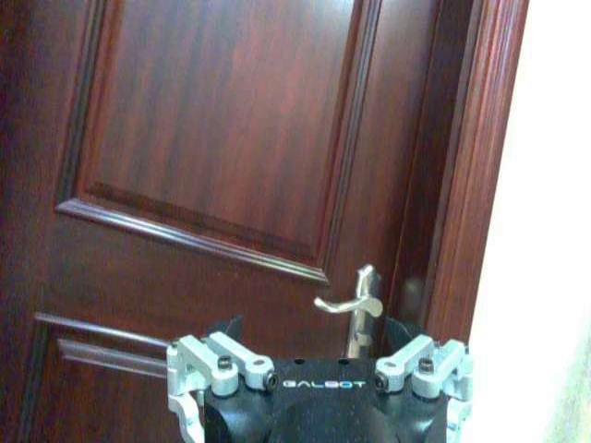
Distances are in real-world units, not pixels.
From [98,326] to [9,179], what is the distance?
201 mm

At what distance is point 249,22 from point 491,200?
1.406 ft

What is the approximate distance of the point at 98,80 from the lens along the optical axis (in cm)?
44.8

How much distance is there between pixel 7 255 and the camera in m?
0.434

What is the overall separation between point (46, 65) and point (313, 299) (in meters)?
0.475

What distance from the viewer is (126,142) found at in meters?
0.457

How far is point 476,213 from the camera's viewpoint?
44.8 centimetres

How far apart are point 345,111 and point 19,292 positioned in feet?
1.759

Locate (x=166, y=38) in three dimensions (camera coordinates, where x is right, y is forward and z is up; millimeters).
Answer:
(-205, 462, 214)

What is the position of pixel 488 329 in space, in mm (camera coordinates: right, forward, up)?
(282, 445, -118)

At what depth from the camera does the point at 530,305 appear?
0.452 metres

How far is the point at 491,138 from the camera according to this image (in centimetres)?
44.6

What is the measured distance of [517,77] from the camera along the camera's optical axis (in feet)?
1.474

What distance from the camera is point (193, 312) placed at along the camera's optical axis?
18.41 inches

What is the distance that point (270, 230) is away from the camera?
0.486 metres

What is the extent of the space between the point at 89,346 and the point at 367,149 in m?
0.492

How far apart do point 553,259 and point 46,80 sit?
30.77 inches

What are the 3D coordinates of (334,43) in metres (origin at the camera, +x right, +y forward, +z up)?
(0.059, 0.499, 0.224)
